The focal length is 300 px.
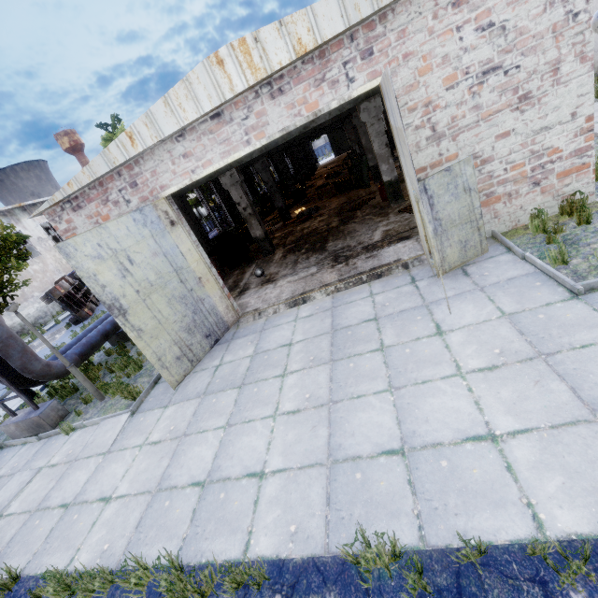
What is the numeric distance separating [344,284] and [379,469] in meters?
5.12

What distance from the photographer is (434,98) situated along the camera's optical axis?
5.98m

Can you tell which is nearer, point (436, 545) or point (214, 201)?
point (436, 545)

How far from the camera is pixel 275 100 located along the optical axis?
6289 mm

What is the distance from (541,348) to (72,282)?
27350mm

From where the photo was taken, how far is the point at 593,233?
564cm

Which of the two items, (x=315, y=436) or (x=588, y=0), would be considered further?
(x=588, y=0)

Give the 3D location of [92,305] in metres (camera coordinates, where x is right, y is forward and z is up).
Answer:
(-15.23, 22.11, -0.45)

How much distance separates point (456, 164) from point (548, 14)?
9.57 ft

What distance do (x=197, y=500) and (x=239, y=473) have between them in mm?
689

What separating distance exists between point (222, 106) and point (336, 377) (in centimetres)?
611

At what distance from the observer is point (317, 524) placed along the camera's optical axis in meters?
3.39

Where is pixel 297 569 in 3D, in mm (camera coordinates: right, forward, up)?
(-15, 3104, -2808)

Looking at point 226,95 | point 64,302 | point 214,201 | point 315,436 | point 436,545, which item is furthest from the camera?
point 214,201

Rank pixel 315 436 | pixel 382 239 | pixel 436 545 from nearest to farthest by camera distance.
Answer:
pixel 436 545
pixel 315 436
pixel 382 239

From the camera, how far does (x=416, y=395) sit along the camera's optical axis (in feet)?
14.0

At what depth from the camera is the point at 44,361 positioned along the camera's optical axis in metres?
8.69

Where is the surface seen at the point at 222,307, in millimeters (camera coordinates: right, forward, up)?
(-2185, 8578, -255)

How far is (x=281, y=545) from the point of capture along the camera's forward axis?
3363 millimetres

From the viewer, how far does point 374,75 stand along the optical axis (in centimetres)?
590

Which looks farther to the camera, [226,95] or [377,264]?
[377,264]

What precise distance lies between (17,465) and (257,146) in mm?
9737

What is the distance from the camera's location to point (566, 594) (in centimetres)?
225
